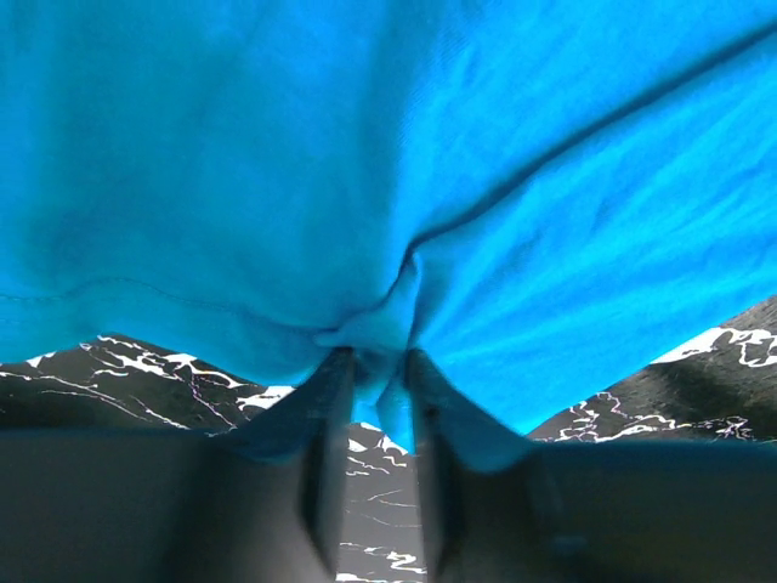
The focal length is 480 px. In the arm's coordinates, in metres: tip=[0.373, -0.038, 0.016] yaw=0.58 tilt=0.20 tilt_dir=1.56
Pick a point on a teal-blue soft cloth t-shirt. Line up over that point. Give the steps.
Teal-blue soft cloth t-shirt: pixel (522, 191)
Where the gripper would land: (384, 357)
Offset right in the picture ≈ 0.034 m
Offset up in the picture ≈ 0.057 m
Picture right, in the arm's axes = (cos(yaw), sin(yaw)) = (cos(0.58), sin(0.58)) = (0.836, 0.548)
Picture up, in the arm's axes = (-sin(yaw), cos(yaw)) = (-0.548, 0.836)
Move = offset right × picture right + offset up × picture up = 0.034 × (0.836, 0.548) + 0.057 × (-0.548, 0.836) = (-0.003, 0.066) m
Target = tip + move = (0.373, -0.038) + (-0.003, 0.066) = (0.370, 0.028) m
Length of the move = √((-0.003)² + 0.066²) = 0.066 m
Lined up before the move (within 0.02 m)? 0.066 ≥ 0.02, so no
